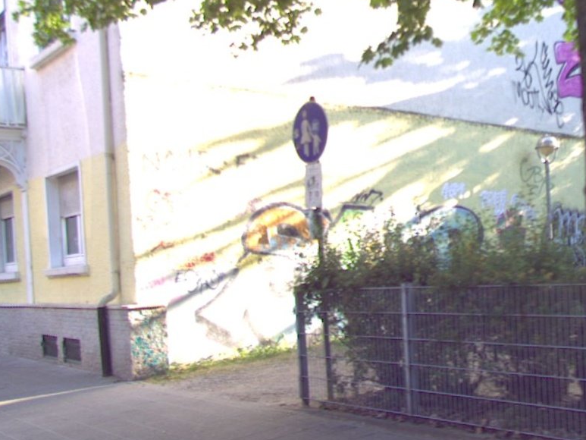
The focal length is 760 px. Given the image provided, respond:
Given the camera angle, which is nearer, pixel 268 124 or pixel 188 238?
pixel 188 238

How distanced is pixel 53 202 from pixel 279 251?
161 inches

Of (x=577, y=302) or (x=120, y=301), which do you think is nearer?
(x=577, y=302)

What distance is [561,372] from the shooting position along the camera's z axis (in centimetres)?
569

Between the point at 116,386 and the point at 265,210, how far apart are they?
3298 mm

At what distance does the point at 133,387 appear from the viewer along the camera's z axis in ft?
31.7

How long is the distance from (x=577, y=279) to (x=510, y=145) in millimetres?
10600

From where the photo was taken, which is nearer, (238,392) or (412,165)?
(238,392)

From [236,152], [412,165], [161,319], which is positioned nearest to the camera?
[161,319]

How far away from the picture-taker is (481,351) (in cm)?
541

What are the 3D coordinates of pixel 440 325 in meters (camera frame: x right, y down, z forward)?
(1.13, 0.78, 5.66)

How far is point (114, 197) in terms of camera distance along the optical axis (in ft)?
35.8

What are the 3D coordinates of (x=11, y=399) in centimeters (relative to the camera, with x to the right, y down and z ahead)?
(-328, 209, 958)

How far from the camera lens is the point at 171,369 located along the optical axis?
1039 cm

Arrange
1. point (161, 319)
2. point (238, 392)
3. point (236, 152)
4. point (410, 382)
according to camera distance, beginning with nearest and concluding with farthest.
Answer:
point (410, 382), point (238, 392), point (161, 319), point (236, 152)

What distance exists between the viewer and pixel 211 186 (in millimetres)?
11117

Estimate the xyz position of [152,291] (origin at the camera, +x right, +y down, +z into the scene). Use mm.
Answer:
(-1816, 938, 10517)

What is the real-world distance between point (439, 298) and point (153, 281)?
5.10 m

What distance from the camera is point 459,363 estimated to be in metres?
5.79

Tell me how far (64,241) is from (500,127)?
8.24 m

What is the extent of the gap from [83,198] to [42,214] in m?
1.95

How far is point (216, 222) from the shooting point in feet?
36.4

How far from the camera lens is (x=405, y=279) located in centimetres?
644
